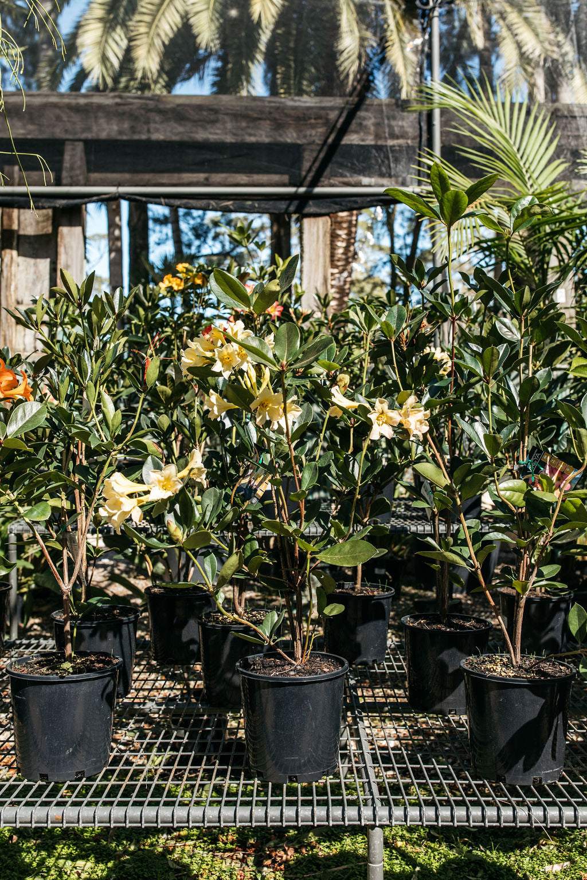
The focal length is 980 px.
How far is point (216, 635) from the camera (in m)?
2.230
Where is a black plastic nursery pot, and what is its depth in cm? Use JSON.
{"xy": [291, 722], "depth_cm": 176.4}
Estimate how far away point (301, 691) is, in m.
1.766
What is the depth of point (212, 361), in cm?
168.8
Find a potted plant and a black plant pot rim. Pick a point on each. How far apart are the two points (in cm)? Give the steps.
Potted plant: at (291, 517), depth ≈ 184.7 cm
Black plant pot rim: at (57, 678), depth ≈ 181.4 cm
Offset in the image plane ≈ 52.3 cm
Depth offset = 184.7 - 181.4 = 3.3 cm
Total distance = sqrt(offset in the image plane^2 + depth offset^2) = sqrt(52.3^2 + 3.3^2) = 52.4 cm
